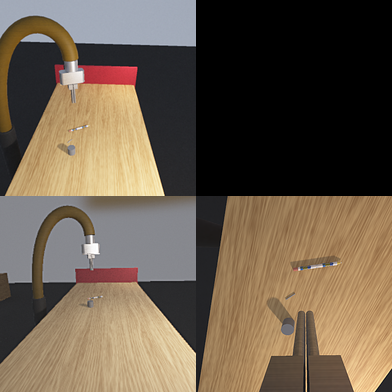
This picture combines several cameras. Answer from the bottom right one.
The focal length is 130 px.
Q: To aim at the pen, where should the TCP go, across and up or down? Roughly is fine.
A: Right: 3 cm and up: 5 cm
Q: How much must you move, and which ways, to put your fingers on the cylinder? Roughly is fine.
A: Left: 5 cm, down: 11 cm and forward: 17 cm
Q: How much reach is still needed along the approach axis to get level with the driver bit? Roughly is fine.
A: Approx. 20 cm
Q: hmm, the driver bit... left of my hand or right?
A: Left
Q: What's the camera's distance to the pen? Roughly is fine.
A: Approx. 32 cm
